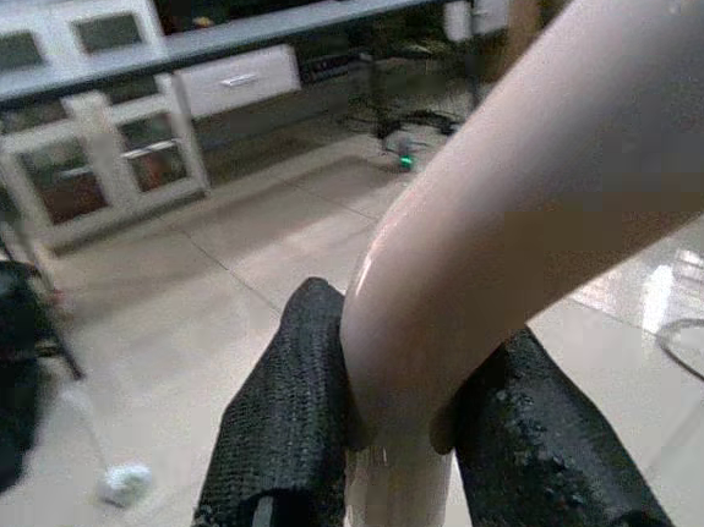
The spot at pixel (x=671, y=329) sits 102.5 cm from the camera.
The actual distance between the spot at pixel (x=251, y=390) and the spot at pixel (x=392, y=450) is close to 2.7 cm.
The z-distance from the camera to the spot at pixel (x=251, y=390) is 6.3 cm.
